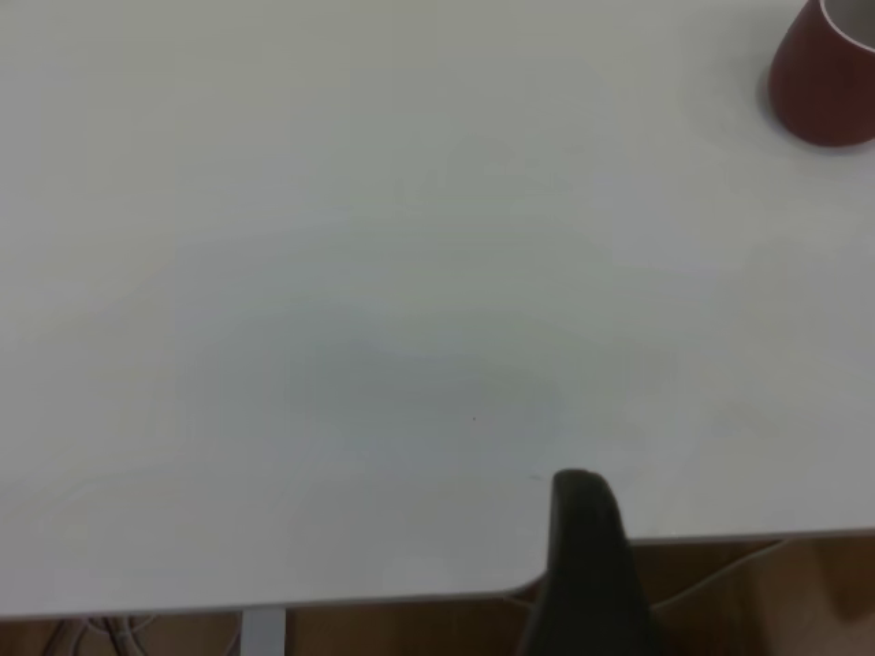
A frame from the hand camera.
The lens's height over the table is 0.458 meters.
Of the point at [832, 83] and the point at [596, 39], the point at [596, 39] is lower.
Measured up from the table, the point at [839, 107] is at 0.049 meters.
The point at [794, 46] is 0.056 meters above the table.
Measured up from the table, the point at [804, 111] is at 0.028 meters.
